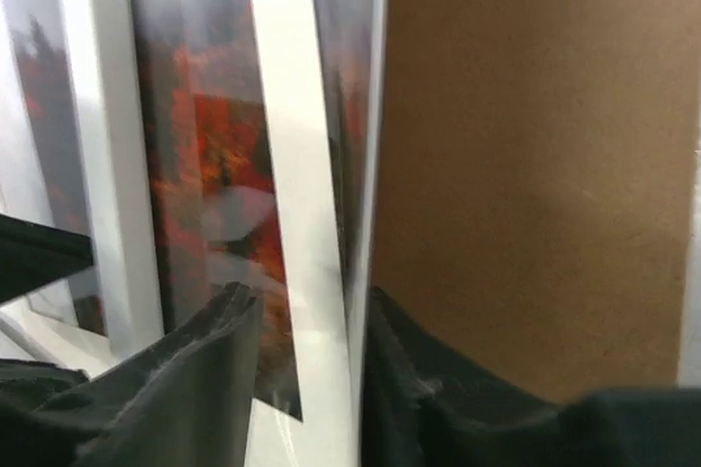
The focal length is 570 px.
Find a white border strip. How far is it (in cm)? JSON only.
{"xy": [107, 101], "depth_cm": 20.8}
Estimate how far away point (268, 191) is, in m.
0.18
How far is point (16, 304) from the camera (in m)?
0.37
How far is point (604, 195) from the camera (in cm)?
12.0
